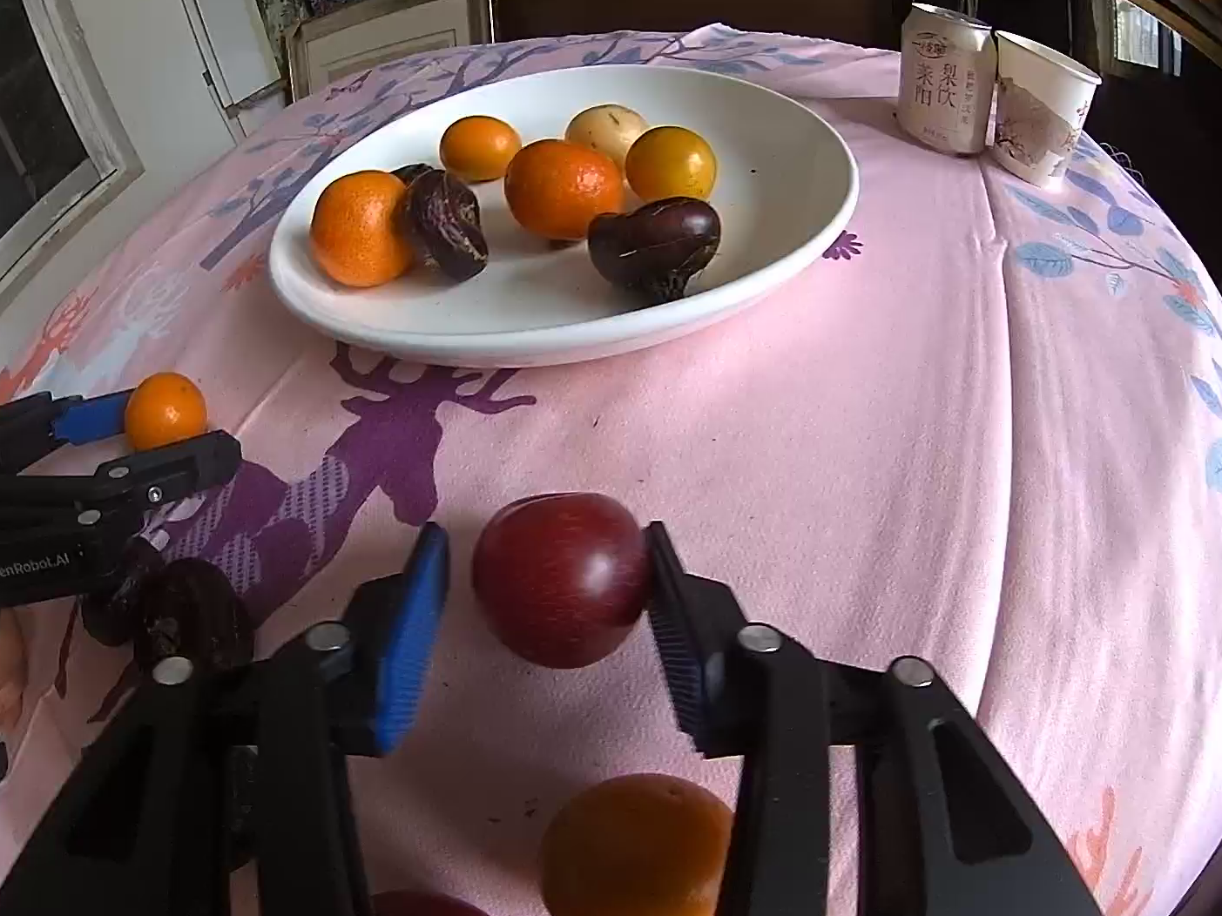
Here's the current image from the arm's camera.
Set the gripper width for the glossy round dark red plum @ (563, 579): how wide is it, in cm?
3.6 centimetres
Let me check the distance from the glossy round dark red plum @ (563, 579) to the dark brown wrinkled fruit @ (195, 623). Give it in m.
0.102 metres
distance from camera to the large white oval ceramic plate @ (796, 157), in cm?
20.7 centimetres
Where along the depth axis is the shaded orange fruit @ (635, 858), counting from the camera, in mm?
62 millimetres
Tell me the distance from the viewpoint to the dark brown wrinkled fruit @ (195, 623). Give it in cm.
11.3 centimetres
